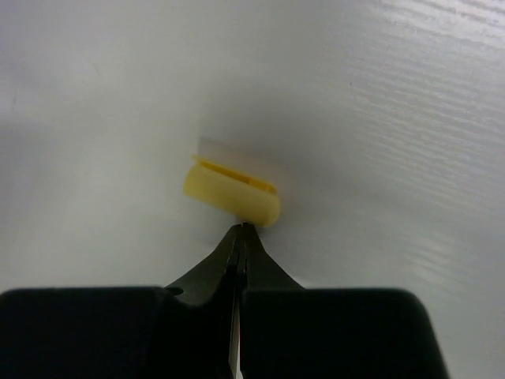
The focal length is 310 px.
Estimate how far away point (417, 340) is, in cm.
3.0
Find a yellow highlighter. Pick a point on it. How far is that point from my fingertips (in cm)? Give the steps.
Where the fingertips would meet: pixel (243, 232), depth ≈ 14.9 cm
Yellow highlighter: pixel (249, 197), depth ≈ 12.9 cm
Forward = object depth - fingertip depth = 12.9 - 14.9 = -2.0 cm
Right of the fingertips ≈ 0.3 cm
Down from the fingertips ≈ -1.7 cm
Straight-line distance = sqrt(forward^2 + right^2 + down^2) = sqrt((-2.0)^2 + 0.3^2 + (-1.7)^2) = 2.6 cm
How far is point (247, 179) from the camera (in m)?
0.138
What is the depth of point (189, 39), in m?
0.130
